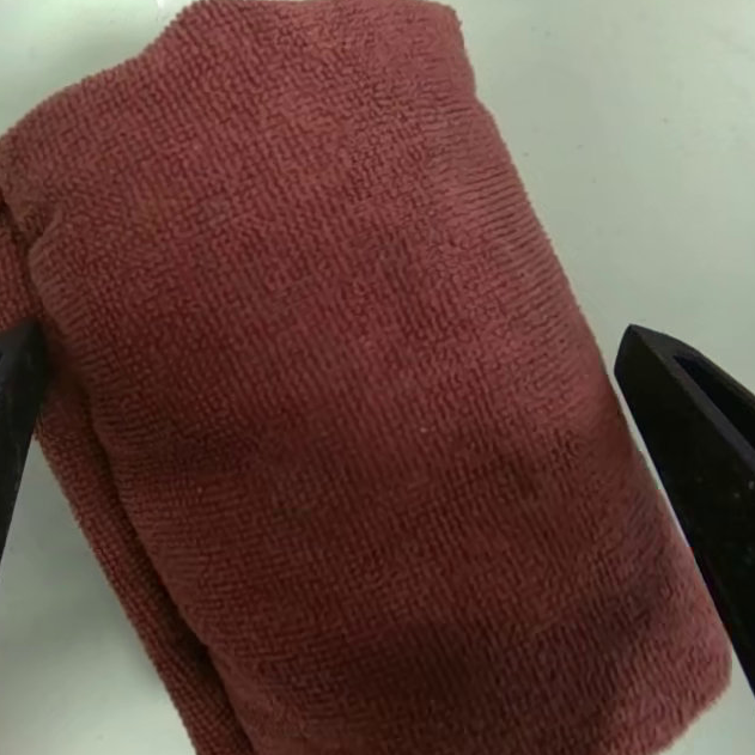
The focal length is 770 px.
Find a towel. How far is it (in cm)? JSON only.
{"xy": [346, 412], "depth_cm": 10.0}
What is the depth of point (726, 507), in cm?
9.2
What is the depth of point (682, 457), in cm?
10.6
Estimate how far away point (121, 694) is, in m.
0.16
